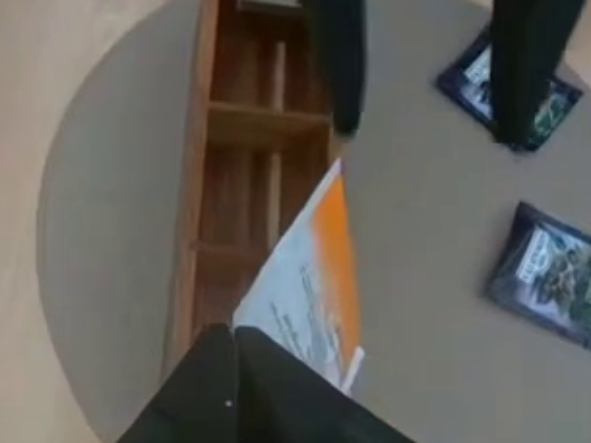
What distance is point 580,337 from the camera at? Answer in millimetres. 385 millimetres.
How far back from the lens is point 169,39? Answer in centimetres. 38.6 centimetres.
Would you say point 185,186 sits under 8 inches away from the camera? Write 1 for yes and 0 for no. 0
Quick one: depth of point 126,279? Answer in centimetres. 32.6 centimetres.
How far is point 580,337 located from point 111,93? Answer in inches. 11.9 inches.
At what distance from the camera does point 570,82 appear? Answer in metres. 0.452 metres.
